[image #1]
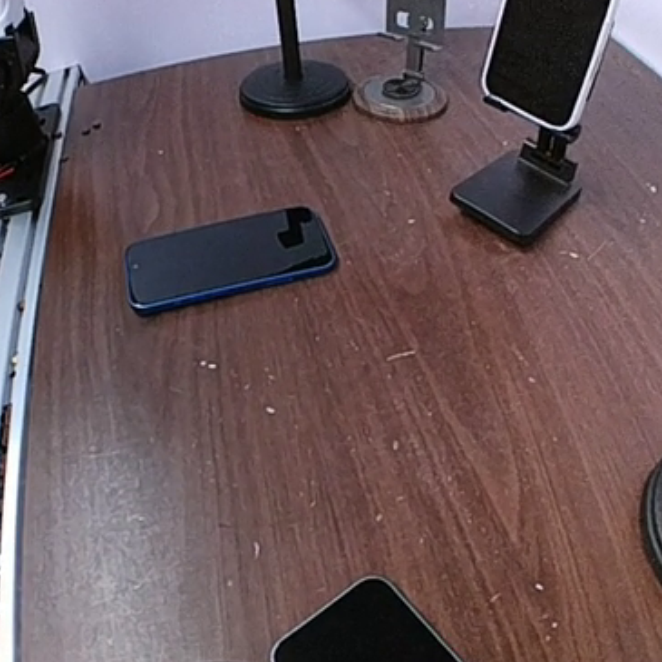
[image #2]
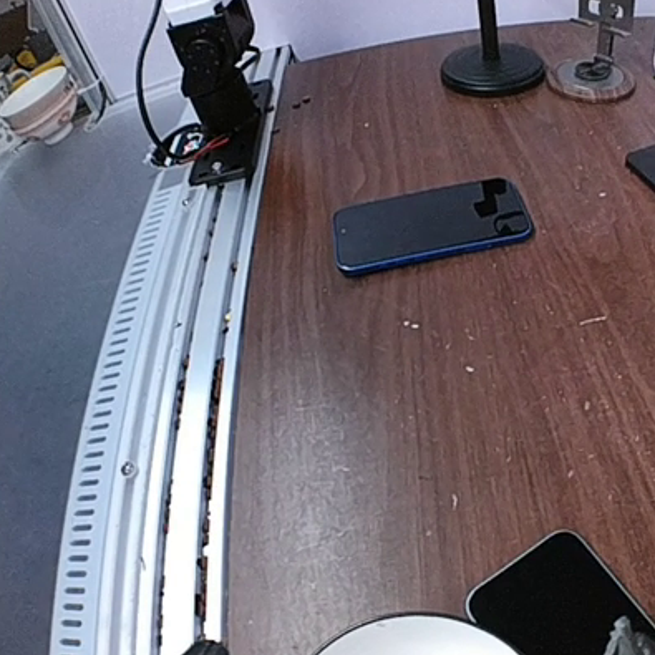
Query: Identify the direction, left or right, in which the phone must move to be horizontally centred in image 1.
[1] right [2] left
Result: [1]
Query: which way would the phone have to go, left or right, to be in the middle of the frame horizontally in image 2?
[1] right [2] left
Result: [2]
